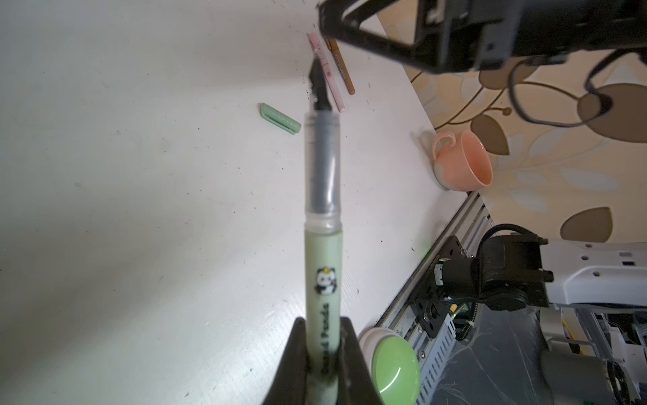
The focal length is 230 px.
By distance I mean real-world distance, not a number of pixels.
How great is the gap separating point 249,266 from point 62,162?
0.17 meters

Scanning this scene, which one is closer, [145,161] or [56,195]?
[56,195]

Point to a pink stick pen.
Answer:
[334,95]

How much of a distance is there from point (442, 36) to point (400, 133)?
374 millimetres

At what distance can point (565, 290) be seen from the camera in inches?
10.01

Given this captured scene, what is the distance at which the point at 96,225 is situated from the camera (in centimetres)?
18.4

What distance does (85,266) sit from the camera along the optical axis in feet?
0.57

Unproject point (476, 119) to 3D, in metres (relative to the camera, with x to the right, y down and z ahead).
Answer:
(0.376, -0.189, 0.554)

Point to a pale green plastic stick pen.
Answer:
(322, 217)

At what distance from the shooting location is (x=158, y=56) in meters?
0.25

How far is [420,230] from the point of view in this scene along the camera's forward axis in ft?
1.38

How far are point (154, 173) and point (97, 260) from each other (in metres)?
0.08

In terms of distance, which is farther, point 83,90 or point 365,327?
point 365,327

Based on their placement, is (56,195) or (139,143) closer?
(56,195)

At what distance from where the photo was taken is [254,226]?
254 millimetres

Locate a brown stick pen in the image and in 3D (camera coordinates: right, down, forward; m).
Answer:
(341,68), at (0.033, -0.227, 0.411)

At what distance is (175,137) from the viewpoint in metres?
0.23

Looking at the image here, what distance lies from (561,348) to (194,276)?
788mm

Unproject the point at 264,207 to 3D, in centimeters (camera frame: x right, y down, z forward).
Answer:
(-7.0, 0.6, 26.6)

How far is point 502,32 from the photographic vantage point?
0.11 m
